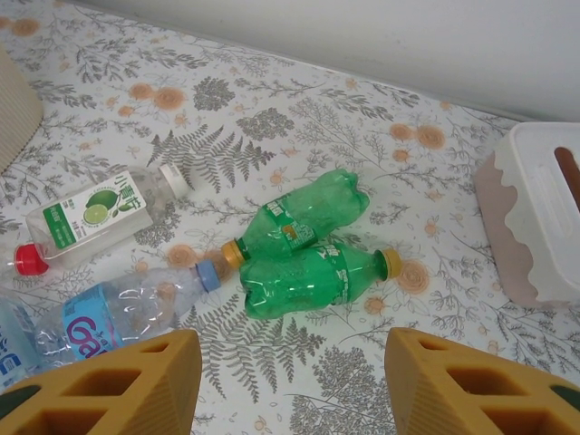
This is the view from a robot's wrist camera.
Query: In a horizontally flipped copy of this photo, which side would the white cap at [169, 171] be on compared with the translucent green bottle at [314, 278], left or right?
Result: right
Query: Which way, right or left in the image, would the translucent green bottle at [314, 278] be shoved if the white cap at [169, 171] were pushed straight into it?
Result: right
